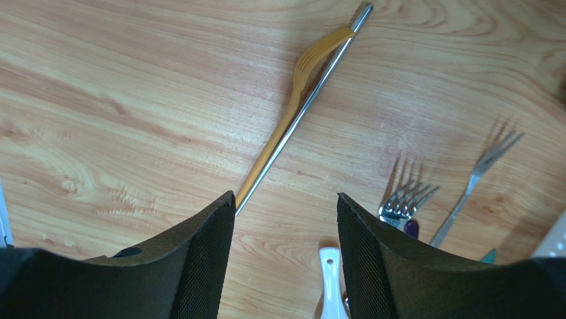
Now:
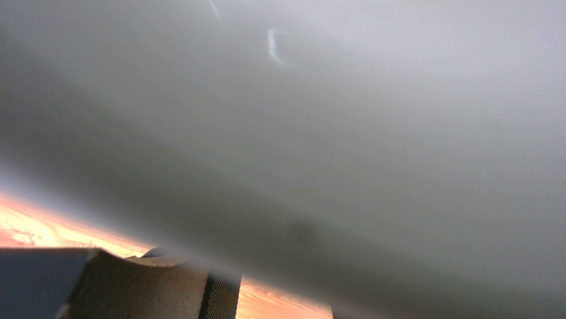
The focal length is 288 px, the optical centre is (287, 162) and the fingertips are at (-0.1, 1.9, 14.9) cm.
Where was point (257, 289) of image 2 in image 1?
[256, 241]
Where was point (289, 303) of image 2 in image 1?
[283, 257]
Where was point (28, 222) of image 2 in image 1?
[79, 168]
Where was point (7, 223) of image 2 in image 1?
[61, 169]
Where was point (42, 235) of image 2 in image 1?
[85, 181]
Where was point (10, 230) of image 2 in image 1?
[61, 176]
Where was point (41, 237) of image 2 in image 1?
[84, 184]
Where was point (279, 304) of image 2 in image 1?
[274, 259]
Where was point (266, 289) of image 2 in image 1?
[264, 240]
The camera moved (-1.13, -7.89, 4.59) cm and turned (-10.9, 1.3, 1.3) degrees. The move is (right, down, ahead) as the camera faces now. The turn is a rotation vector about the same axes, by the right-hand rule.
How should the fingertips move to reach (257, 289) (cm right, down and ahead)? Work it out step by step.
Same point in image 1: (256, 241)
Lens distortion: small
With the camera's turn undone = (256, 241) rotated by (10.9, -1.3, -1.3) degrees = (252, 185)
Parallax in y = 185 - 289 = -104 px
Pixels from centre = 185 - 162 = 23 px
Depth = (focal length × move down - pixels from centre × move ahead) / parallax = (288 × (-7.89) - 23 × 4.59) / (-104) = (-2272.32 - 105.57) / (-104) = -2377.89 / (-104) = 22.9 cm
Right of the camera = (x - centre x) × depth / focal length = (257 - 287) × 22.9 / 288 = -2.4 cm
Down from the camera = (y - centre y) × depth / focal length = (289 - 162) × 22.9 / 288 = 10.1 cm
From the fingertips = (right, down, depth) - fingertips = (-2.4, 10.1, 22.9) - (-0.1, 1.9, 14.9) = (-2.3, 8.2, 8.0) cm
Would closing now pinch that exact spot? no
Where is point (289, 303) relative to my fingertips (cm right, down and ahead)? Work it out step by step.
Same point in image 1: (283, 257)
Lens distortion: small
With the camera's turn undone = (283, 257) rotated by (10.9, -1.3, -1.3) degrees = (278, 199)
Parallax in y = 199 - 303 = -104 px
Pixels from centre = 199 - 162 = 37 px
Depth = (focal length × move down - pixels from centre × move ahead) / parallax = (288 × (-7.89) - 37 × 4.59) / (-104) = (-2272.32 - 169.83) / (-104) = -2442.15 / (-104) = 23.5 cm
Right of the camera = (x - centre x) × depth / focal length = (289 - 287) × 23.5 / 288 = 0.2 cm
Down from the camera = (y - centre y) × depth / focal length = (303 - 162) × 23.5 / 288 = 11.5 cm
From the fingertips = (right, down, depth) - fingertips = (0.2, 11.5, 23.5) - (-0.1, 1.9, 14.9) = (0.3, 9.6, 8.6) cm
Would closing now pinch that exact spot? no
